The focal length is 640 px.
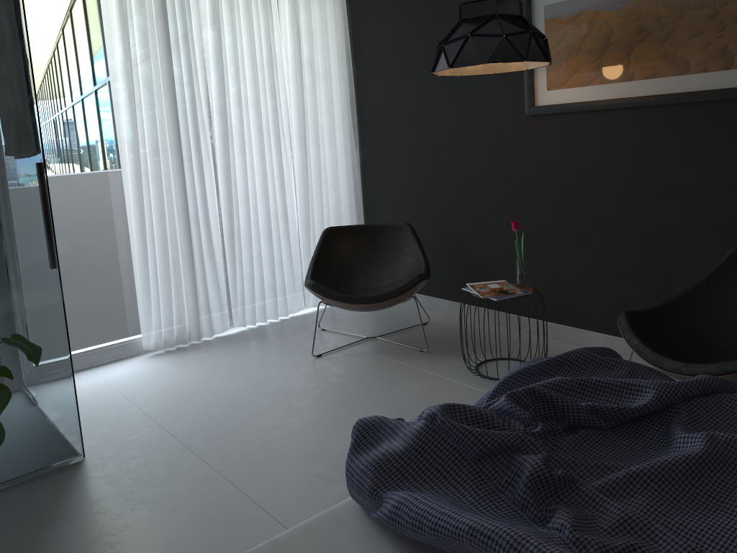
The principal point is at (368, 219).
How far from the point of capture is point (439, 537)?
3.80 ft

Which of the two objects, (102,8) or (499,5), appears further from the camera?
(102,8)

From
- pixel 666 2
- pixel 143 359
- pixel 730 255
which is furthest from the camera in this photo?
pixel 143 359

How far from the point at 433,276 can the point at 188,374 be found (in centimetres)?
181

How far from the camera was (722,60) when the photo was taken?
287 centimetres

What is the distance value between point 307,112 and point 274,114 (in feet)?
0.95

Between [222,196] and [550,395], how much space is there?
3.18 m

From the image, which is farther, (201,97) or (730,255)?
(201,97)

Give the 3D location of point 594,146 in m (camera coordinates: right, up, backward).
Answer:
(1.22, 0.39, -3.43)

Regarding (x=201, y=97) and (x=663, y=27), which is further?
(x=201, y=97)

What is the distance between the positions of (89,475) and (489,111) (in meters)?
2.89

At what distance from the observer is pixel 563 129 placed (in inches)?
140

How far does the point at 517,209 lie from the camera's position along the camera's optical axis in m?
3.89

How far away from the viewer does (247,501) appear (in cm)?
231

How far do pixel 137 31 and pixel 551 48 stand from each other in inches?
97.2

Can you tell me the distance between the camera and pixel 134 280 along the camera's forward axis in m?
4.07

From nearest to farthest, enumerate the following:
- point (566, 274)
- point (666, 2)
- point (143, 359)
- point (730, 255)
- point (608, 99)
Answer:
point (730, 255)
point (666, 2)
point (608, 99)
point (566, 274)
point (143, 359)

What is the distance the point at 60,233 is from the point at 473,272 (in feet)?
8.50

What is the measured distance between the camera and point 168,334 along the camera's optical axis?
13.5ft

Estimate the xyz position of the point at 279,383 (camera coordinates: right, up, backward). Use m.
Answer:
(-0.48, -0.88, -3.42)

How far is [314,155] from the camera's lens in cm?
474

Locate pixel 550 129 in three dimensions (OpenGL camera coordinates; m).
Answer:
(1.04, 0.51, -3.63)

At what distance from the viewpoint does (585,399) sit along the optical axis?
1.61 meters
